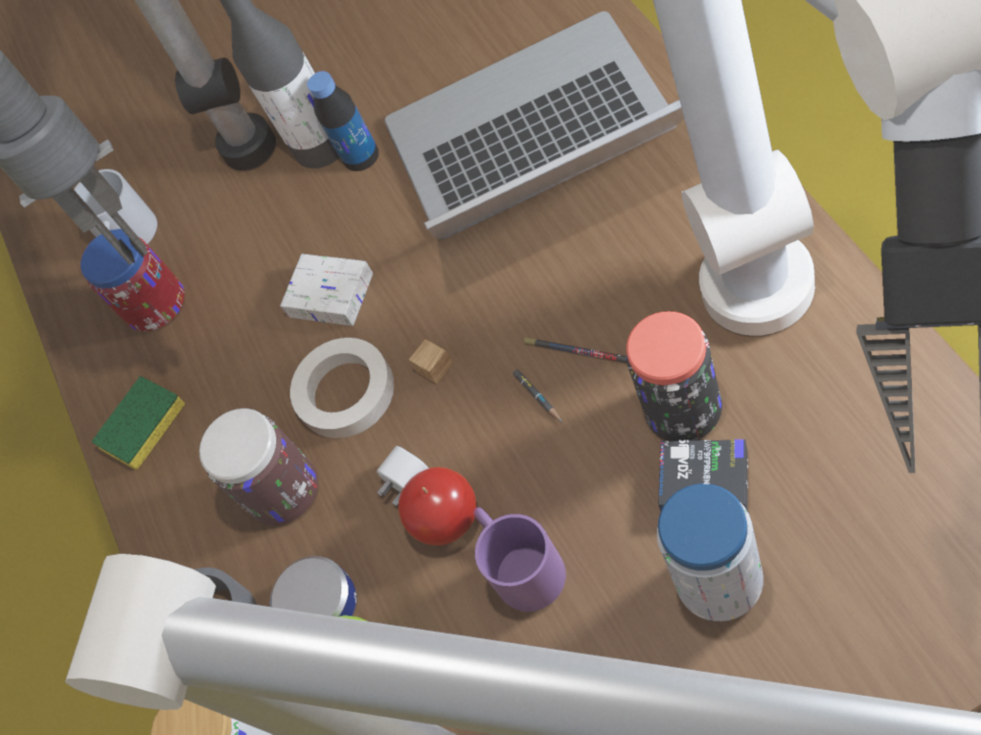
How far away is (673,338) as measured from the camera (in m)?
1.193

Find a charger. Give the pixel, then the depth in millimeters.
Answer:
(399, 471), 1323 millimeters

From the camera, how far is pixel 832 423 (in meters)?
1.262

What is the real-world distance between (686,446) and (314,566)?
400 mm

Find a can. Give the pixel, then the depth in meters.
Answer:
[314, 588], 1.285 meters

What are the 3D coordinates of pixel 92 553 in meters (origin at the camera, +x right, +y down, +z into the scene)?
(-0.706, 0.331, 2.228)

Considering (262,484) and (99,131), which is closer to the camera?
(262,484)

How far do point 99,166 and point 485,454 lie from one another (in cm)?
74.3

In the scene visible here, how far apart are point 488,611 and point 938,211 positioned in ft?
2.061

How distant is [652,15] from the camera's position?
2492 millimetres

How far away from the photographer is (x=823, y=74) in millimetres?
2314

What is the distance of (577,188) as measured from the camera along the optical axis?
58.51 inches

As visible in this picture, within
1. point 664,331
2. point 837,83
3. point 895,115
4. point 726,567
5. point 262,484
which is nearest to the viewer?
point 895,115

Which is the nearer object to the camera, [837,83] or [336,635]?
[336,635]

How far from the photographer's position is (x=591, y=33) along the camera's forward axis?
1582 mm

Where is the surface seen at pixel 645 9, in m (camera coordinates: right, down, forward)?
(0.309, -0.716, 2.505)

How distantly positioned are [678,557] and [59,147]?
65.6cm

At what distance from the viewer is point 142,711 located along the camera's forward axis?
6.746ft

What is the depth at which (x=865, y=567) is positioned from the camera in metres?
1.184
